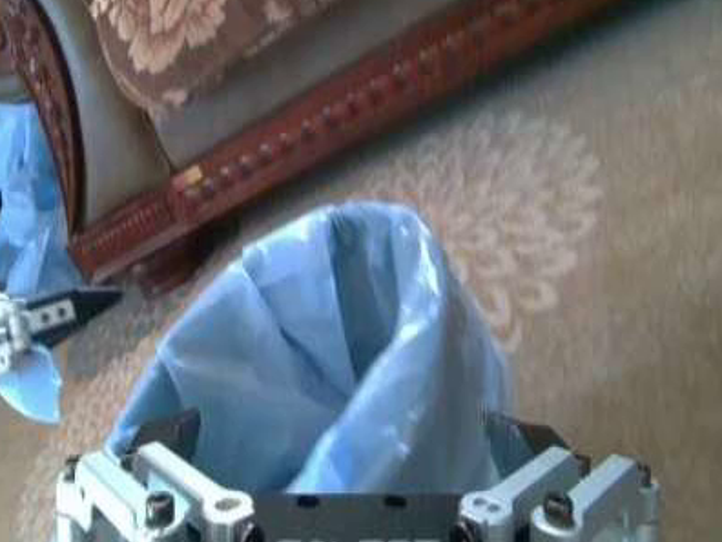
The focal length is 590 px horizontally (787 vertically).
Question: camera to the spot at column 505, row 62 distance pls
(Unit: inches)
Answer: 40.5 in

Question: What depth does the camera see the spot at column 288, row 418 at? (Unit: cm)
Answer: 39.7 cm

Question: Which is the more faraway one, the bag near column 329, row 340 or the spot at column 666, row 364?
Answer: The spot at column 666, row 364

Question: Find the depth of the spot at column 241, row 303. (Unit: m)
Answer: 0.394 m

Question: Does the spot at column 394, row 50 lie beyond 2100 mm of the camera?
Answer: Nope

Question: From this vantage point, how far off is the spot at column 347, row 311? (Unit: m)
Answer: 0.391 m

